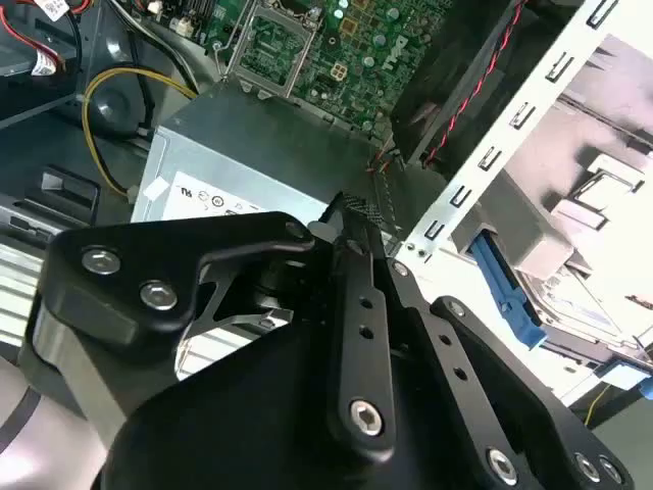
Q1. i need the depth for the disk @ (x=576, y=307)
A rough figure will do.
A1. Approx. 30 centimetres

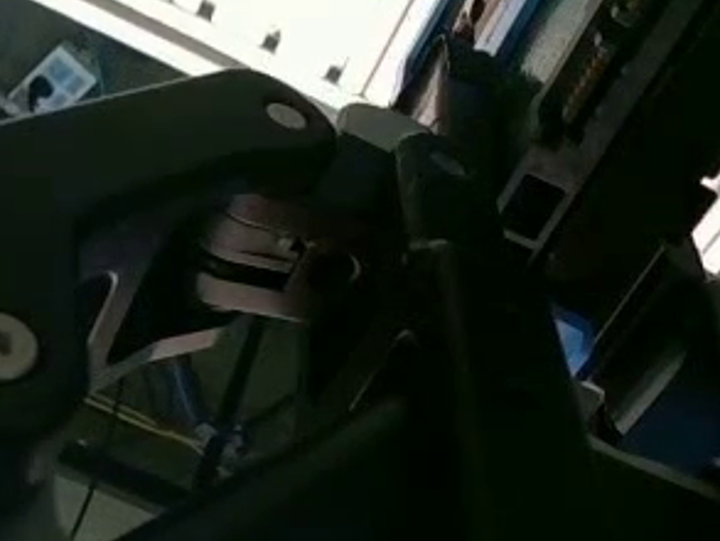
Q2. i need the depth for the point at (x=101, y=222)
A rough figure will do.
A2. Approx. 9 centimetres

